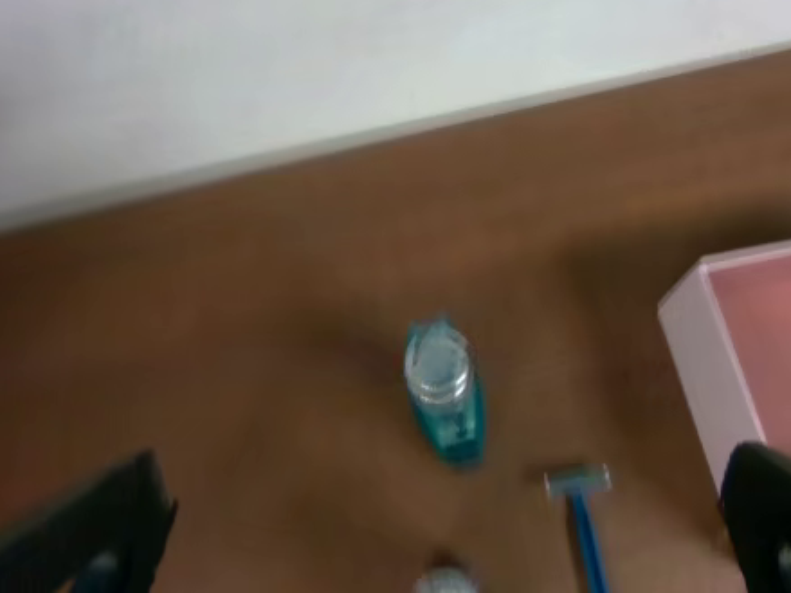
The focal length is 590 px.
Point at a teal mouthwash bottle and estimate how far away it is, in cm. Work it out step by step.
Pixel: (444, 386)
Endpoints: (414, 404), (477, 384)
Span in pixels = sqrt((477 - 414)**2 + (404 - 384)**2) = 66 px
Real span ~ 3.3 cm
Depth = focal length * real span / span in pixels = 590 * 3.3 / 66 = 29.5 cm
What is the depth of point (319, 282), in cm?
47.8
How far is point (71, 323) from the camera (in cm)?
47.4
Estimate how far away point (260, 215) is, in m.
0.512
